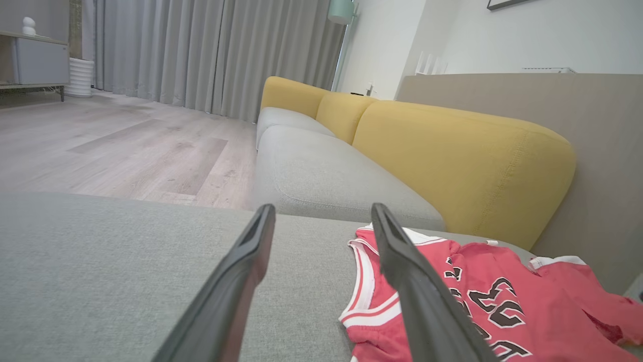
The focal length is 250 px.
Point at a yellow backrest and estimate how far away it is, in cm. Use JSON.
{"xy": [485, 164], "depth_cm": 72.7}
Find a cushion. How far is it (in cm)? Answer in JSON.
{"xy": [320, 181], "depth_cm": 70.0}
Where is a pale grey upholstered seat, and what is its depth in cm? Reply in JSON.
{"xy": [110, 259], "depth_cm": 23.9}
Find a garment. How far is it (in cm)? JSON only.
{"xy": [541, 312], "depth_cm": 30.9}
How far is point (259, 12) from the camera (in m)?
2.984
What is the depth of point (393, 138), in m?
1.225
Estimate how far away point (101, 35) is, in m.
2.698
